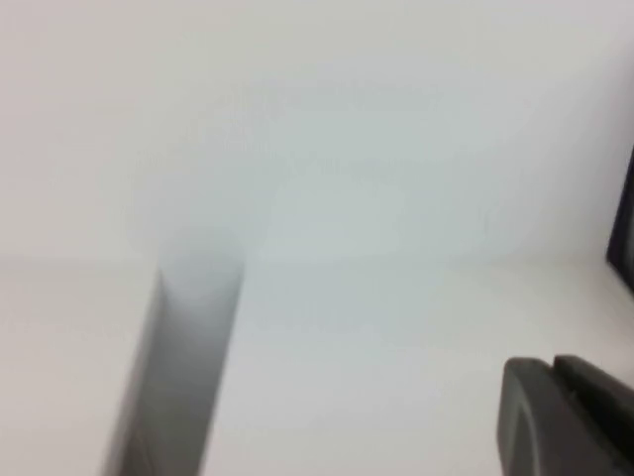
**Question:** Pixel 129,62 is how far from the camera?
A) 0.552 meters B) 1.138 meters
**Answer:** A) 0.552 meters

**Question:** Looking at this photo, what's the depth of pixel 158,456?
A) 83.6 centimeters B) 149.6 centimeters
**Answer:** A) 83.6 centimeters

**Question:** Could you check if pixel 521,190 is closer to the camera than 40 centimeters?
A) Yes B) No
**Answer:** B) No

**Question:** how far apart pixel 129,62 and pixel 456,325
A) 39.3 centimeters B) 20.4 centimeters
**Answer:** A) 39.3 centimeters

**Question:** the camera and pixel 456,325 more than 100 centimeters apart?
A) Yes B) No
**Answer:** B) No

